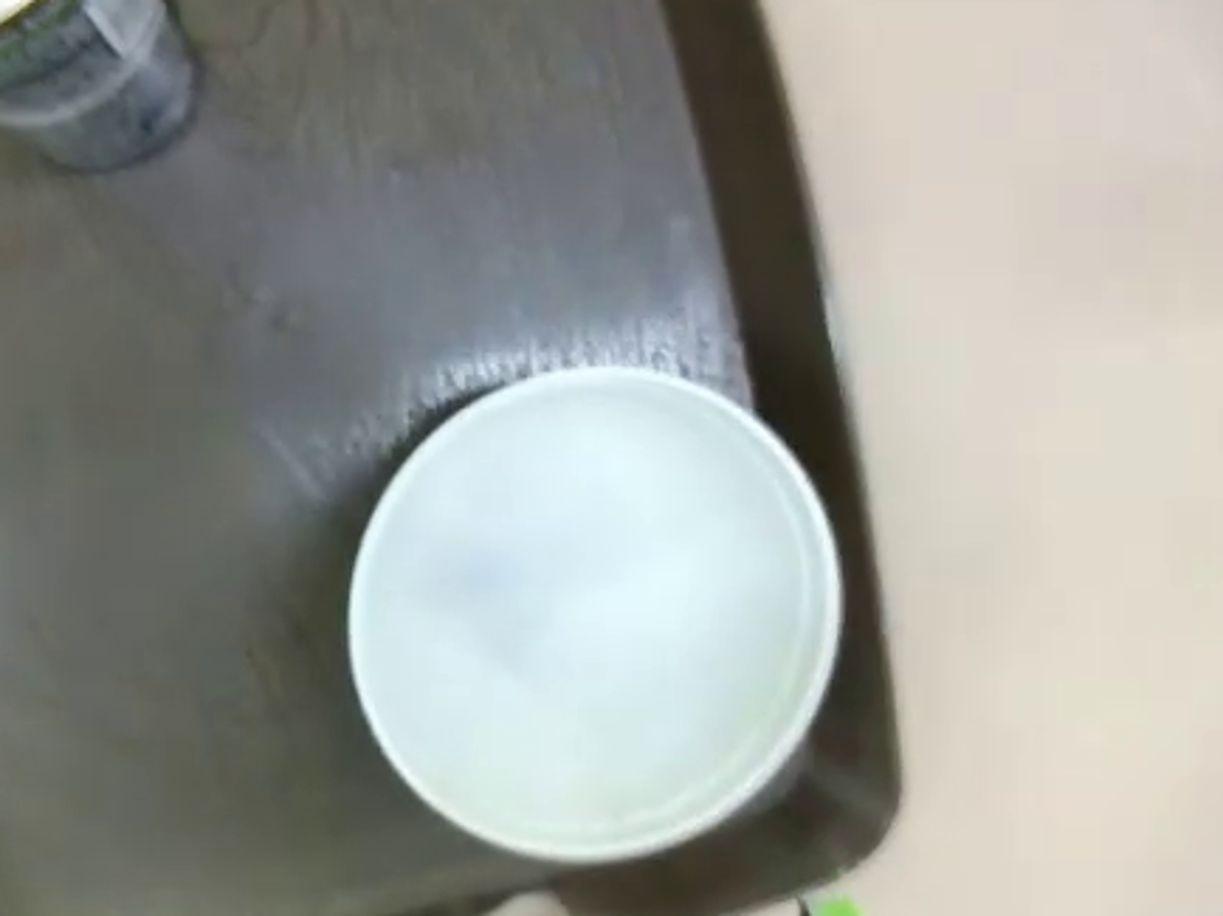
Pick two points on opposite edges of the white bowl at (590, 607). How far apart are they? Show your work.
Physical span: about 11.3 cm
Opposite edges: (514, 853), (674, 375)
Apparent span = sqrt((674 - 514)^2 + (853 - 375)^2) = 504 px
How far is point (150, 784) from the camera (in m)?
0.27
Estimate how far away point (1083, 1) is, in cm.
26.8
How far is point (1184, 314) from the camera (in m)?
0.29
